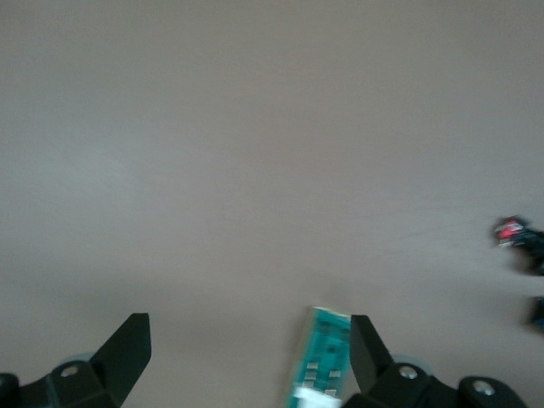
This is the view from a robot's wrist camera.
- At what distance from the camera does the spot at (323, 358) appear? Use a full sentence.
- The z-distance from the camera to the spot at (323, 358) is 12.6 inches.
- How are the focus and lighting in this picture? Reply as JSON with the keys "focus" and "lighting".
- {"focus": "somewhat blurry", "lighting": "soft and rather dim"}
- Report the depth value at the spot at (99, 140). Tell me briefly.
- The camera depth at the spot at (99, 140) is 16.3 inches.
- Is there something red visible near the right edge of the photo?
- Yes, there is a small red patch on a dark object near the right edge.
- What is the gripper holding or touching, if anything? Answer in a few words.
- Nothing clearly gripped
